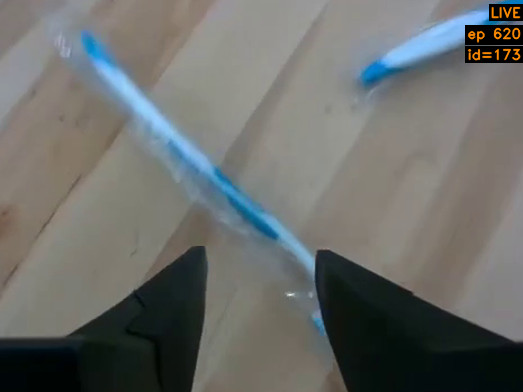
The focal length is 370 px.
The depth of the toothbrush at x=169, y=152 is 0.158 m.
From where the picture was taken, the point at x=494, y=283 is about 0.183 m away.
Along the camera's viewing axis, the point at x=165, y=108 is 0.160 m out.
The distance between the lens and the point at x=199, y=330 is 0.094 m.
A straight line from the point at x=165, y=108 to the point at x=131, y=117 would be 0.016 m long.
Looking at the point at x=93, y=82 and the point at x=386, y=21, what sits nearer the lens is the point at x=93, y=82.
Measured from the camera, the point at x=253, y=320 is 0.159 m away.
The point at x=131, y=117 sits 0.156 m from the camera.
